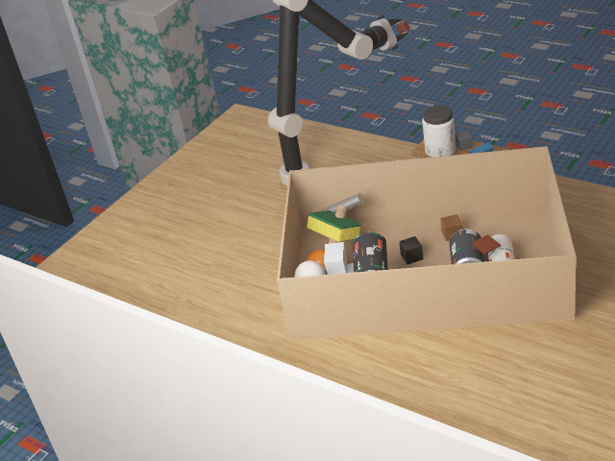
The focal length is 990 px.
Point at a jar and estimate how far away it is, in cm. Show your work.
Pixel: (438, 131)
Opposite edges: (437, 105), (440, 155)
Size in pixels = √((440 - 437)² + (155 - 105)²) = 50 px
Real size ≈ 12.0 cm
Distance from the camera = focal length × real size / size in pixels = 990 × 12.0 / 50 = 237.6 cm
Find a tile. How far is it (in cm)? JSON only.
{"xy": [485, 244], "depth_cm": 217.1}
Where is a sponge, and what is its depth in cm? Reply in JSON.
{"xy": [333, 226], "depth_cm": 224.8}
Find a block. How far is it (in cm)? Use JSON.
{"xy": [463, 140], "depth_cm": 241.9}
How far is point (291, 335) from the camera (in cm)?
212.8
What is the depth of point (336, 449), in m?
1.872
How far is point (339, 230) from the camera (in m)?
2.237
